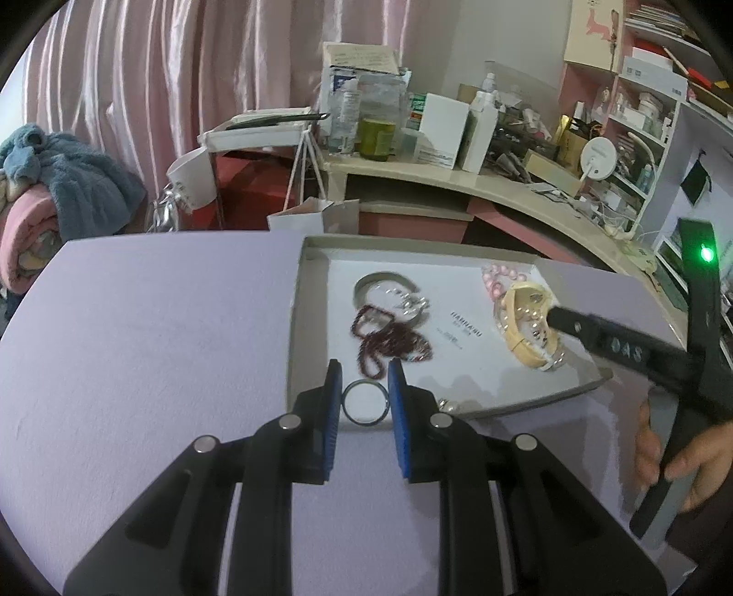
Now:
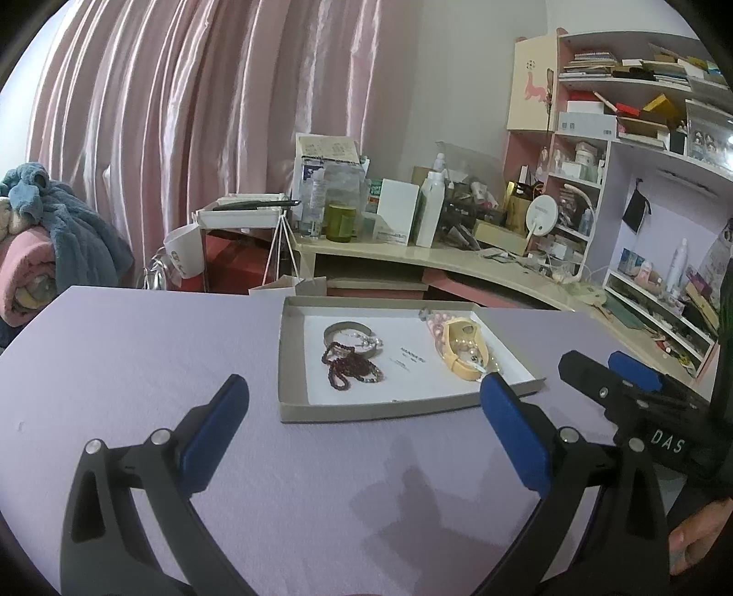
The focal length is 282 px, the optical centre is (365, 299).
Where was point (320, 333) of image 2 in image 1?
[350, 288]
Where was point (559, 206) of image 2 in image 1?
[618, 154]
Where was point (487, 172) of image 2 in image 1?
[541, 100]
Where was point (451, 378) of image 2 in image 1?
[511, 360]
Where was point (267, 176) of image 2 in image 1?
[291, 90]
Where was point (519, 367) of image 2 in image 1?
[582, 351]
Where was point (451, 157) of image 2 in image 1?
[502, 78]
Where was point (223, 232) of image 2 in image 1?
[240, 153]
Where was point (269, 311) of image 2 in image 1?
[285, 257]
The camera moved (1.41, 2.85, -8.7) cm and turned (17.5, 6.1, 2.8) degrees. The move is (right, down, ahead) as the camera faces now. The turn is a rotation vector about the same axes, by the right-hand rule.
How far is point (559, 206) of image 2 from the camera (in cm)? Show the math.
In image 1: (618, 154)
Lens distortion: too large to triangulate
Depth by eye ≈ 85.7 cm
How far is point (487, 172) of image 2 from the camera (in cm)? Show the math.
In image 1: (541, 100)
Lens distortion: too large to triangulate
Depth by eye ≈ 107.1 cm
